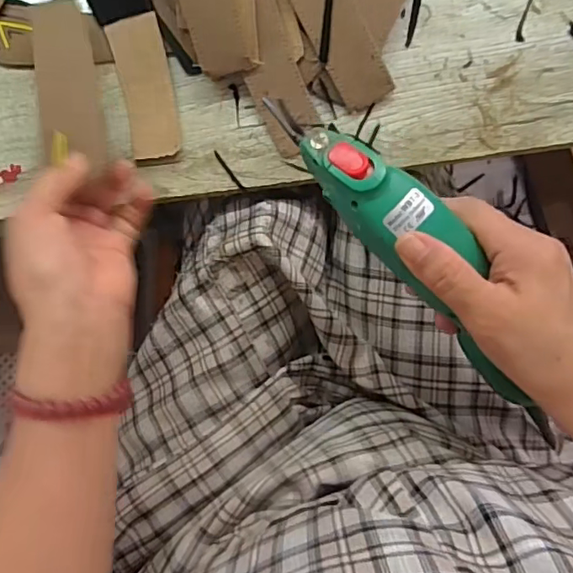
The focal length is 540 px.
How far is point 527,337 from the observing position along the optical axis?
268 millimetres

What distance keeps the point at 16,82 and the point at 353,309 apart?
31.1 centimetres

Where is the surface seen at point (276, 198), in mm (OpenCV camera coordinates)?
(-9, -66, 401)

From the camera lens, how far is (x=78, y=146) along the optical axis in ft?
1.087

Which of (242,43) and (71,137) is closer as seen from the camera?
(71,137)

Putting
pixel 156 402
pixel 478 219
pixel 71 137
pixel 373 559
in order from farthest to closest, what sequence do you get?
pixel 156 402
pixel 71 137
pixel 478 219
pixel 373 559

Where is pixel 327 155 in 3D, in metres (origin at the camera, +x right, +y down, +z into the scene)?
(0.021, -0.069, 0.283)

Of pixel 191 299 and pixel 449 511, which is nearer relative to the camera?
pixel 449 511

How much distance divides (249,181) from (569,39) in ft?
0.815

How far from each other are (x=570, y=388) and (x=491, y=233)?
0.081m

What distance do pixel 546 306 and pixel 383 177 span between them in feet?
0.319

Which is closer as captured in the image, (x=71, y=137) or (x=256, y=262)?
(x=71, y=137)

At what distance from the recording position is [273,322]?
408 millimetres

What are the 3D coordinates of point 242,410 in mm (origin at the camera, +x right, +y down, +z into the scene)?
(-32, 86, 386)

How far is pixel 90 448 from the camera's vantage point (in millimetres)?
291

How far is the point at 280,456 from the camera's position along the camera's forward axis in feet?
1.250

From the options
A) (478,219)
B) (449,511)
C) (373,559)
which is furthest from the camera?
(478,219)

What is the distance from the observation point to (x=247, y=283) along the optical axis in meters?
0.399

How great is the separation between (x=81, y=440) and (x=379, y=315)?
0.753ft

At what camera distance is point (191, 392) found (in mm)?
394

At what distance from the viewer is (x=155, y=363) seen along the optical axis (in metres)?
0.412

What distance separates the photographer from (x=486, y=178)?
0.939 meters

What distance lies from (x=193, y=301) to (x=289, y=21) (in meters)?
0.209
